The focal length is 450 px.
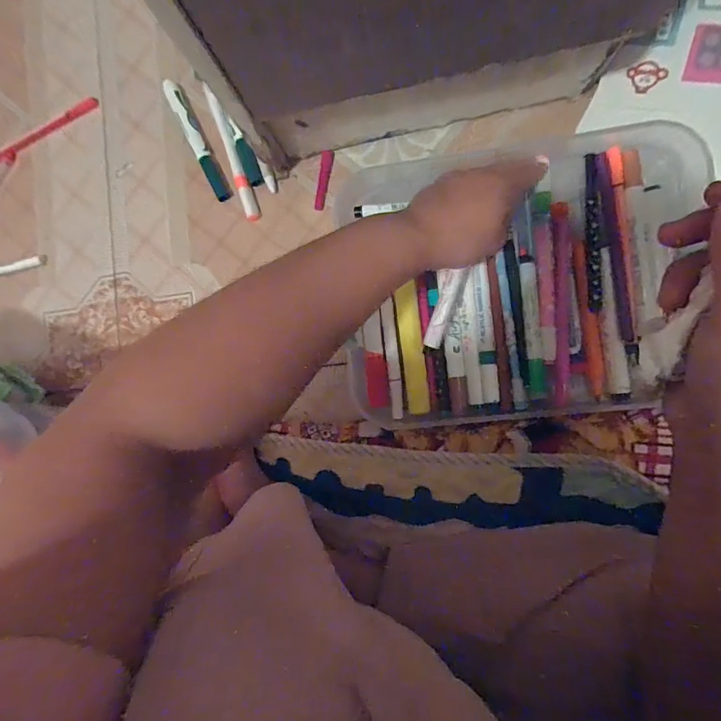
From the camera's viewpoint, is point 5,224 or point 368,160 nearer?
point 368,160

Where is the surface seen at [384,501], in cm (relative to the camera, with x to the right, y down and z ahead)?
(2.0, 11.7, 37.2)

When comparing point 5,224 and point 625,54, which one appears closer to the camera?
point 625,54

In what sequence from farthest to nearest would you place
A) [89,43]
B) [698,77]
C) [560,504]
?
[89,43], [698,77], [560,504]

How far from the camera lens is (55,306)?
0.500 meters

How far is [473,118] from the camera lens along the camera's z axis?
1.396 feet

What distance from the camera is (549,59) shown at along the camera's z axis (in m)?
0.402

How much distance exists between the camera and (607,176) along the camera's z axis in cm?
35.6

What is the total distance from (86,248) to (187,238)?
123 mm

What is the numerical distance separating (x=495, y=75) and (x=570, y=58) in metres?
0.065

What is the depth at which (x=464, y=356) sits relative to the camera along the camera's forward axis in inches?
14.76

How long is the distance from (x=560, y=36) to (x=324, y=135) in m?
0.223

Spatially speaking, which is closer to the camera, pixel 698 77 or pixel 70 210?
pixel 698 77

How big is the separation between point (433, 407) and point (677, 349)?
8.06 inches

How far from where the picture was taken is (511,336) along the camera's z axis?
364 millimetres

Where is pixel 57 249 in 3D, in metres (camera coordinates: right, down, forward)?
(-0.338, -0.124, 0.498)

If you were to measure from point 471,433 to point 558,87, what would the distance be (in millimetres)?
325

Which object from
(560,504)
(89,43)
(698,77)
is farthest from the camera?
(89,43)

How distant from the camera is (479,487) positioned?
0.358m

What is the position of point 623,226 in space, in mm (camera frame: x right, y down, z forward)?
(209, -107, 355)

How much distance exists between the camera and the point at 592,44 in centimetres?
39.3

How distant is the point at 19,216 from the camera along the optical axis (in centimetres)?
49.8

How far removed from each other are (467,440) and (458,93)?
319mm
